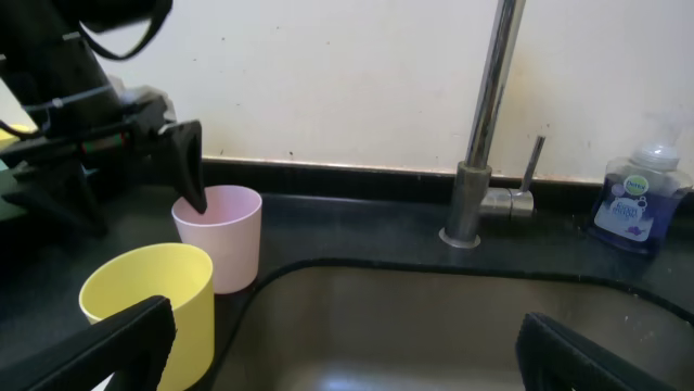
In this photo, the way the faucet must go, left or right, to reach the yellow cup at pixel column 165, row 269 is left.
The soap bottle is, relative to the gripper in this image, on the right.
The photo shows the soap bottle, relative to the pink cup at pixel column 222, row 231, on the right.
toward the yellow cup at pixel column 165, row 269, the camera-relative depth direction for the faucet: closer
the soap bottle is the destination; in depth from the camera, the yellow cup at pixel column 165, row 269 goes farther
